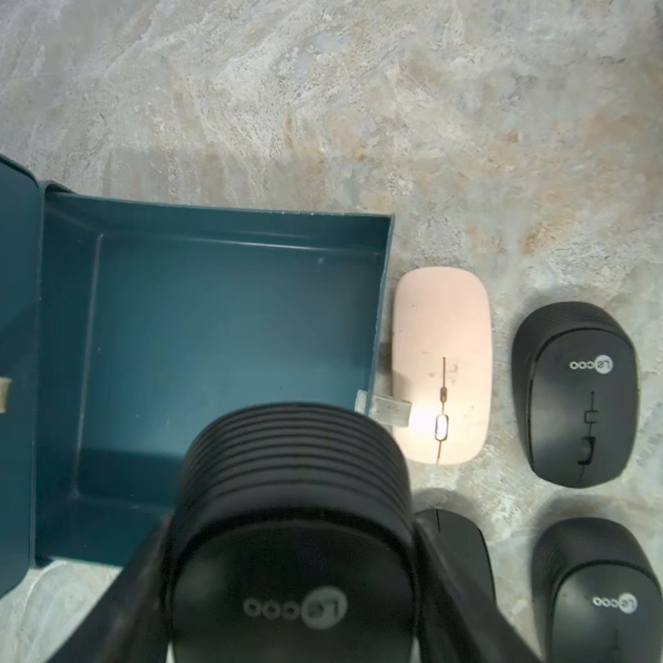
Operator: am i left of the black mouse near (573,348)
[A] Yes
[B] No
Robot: A
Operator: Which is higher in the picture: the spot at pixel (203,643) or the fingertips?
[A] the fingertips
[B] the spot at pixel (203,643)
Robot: A
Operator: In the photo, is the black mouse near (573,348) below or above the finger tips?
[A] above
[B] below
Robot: A
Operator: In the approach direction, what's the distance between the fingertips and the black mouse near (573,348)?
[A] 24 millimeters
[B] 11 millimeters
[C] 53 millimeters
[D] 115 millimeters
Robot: D
